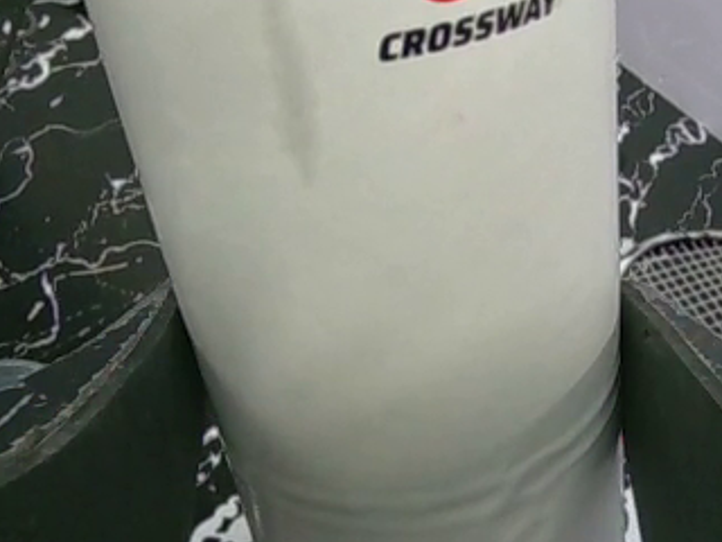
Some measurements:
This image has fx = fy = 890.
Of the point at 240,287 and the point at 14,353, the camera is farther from the point at 14,353.
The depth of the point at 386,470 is 112 mm.
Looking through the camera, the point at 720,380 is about 97 mm away.
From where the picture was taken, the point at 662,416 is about 112 mm away.
